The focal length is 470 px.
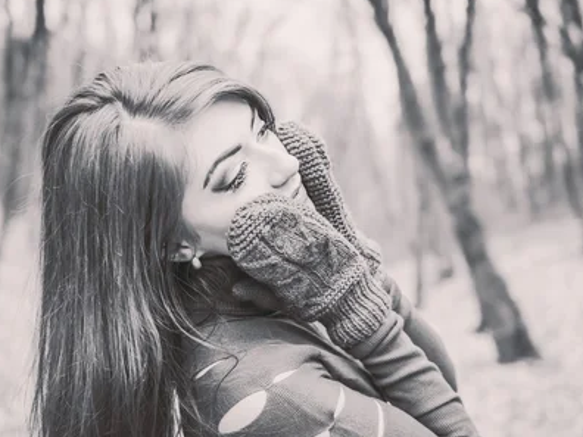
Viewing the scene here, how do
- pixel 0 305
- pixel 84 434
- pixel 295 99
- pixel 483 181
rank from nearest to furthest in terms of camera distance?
1. pixel 84 434
2. pixel 0 305
3. pixel 295 99
4. pixel 483 181

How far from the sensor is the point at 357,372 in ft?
3.89

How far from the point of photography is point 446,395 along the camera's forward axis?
1.08m

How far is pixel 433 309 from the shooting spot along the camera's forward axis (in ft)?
35.0

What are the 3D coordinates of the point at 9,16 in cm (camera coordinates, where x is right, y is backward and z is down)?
(-437, -744, -311)

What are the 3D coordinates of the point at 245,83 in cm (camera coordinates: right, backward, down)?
(-12, -124, -35)

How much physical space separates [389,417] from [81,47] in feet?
30.3

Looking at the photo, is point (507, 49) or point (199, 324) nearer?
point (199, 324)

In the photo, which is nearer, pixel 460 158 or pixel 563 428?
pixel 563 428

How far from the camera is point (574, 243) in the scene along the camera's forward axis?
1180 cm

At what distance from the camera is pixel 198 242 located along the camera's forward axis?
3.78 feet

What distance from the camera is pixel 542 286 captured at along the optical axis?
30.4 feet

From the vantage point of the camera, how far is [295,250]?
1.03m

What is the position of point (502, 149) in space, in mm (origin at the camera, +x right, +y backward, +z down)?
(9587, -21314, -3104)

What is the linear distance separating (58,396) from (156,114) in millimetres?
754

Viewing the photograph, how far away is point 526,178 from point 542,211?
5.79ft

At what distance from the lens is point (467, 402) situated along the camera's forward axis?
484 centimetres

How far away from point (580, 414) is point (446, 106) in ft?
15.6

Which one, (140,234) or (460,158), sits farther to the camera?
(460,158)

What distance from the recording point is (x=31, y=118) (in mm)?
9235

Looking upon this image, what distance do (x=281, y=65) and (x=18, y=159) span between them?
23.4 ft

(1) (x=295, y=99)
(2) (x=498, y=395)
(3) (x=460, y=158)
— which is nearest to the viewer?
(2) (x=498, y=395)

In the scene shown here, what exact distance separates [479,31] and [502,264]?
636cm
